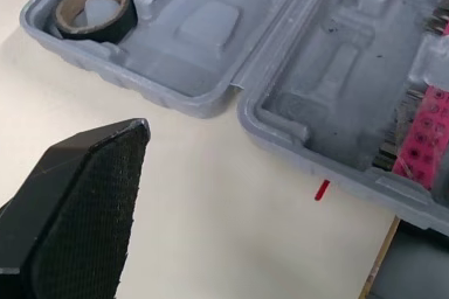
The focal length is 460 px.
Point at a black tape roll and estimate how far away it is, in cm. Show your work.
Location: (111, 32)
Edge pixels: (55, 11), (135, 11)
Size in the image = 135 - 55 = 80 px
True size: about 4.3 cm
Distance = focal length * true size / size in the image = 460 * 4.3 / 80 = 24.7 cm
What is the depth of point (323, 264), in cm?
18.1
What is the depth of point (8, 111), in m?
0.224
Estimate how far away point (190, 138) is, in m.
0.211
